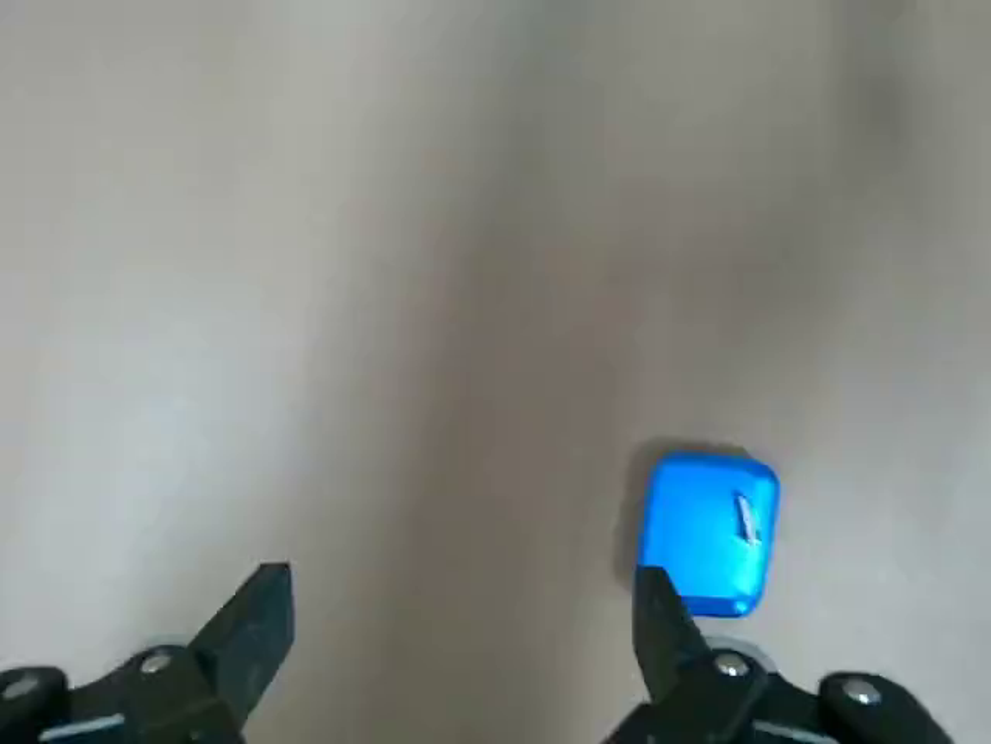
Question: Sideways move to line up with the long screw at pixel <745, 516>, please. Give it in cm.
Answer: right: 15.7

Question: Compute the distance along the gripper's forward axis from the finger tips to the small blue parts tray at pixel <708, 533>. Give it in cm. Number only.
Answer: 20.9

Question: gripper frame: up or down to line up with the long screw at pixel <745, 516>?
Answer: down

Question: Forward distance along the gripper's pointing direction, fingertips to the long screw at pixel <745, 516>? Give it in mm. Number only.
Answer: 210

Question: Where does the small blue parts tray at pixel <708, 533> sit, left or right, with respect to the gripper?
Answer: right

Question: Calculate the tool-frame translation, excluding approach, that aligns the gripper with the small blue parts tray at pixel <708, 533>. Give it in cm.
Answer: right: 13.4, then down: 7.1

